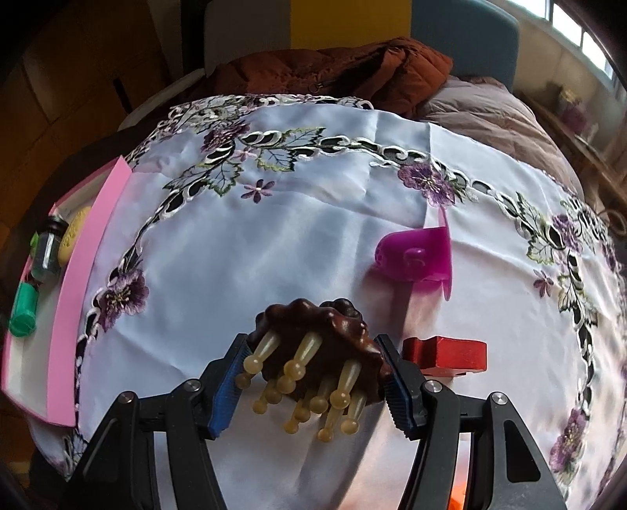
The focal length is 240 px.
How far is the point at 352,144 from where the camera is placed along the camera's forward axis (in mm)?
215

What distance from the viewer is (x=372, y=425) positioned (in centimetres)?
10.8

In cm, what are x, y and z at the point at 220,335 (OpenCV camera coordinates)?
(-5.4, 3.6, 13.3)

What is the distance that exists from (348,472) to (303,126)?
0.308 metres

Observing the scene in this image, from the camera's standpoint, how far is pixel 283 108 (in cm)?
26.1

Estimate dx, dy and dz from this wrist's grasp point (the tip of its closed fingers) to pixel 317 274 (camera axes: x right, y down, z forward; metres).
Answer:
(0.002, -0.036, 0.022)

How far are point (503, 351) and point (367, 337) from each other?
118mm

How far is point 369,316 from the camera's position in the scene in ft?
0.453

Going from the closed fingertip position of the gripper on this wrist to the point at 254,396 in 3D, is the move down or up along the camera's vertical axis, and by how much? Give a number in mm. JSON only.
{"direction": "down", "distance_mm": 30}

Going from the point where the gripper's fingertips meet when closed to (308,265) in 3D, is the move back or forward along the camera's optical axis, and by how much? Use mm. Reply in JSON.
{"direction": "forward", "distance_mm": 25}

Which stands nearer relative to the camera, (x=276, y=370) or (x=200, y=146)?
(x=276, y=370)

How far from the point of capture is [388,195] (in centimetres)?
18.3

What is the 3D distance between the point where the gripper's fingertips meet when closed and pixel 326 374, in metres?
0.038

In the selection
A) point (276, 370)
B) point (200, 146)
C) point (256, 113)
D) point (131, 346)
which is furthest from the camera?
point (256, 113)

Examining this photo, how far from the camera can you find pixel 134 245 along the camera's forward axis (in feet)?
0.551

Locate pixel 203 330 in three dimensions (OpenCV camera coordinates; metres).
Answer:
(-0.067, 0.034, 0.134)

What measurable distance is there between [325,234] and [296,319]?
8.8 centimetres

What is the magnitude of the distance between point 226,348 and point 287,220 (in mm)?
97

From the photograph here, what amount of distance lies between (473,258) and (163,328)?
0.227 meters

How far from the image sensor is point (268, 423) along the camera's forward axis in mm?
110

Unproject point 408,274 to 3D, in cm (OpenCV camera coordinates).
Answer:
(5.5, 0.0, 13.0)

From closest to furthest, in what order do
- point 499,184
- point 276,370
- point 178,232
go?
point 276,370, point 178,232, point 499,184

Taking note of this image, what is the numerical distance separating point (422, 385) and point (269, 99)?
0.373 meters

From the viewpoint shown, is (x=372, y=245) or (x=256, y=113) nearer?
(x=372, y=245)

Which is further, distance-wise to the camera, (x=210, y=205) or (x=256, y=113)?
(x=256, y=113)

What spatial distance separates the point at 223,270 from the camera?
0.503 ft

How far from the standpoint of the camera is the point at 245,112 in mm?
266
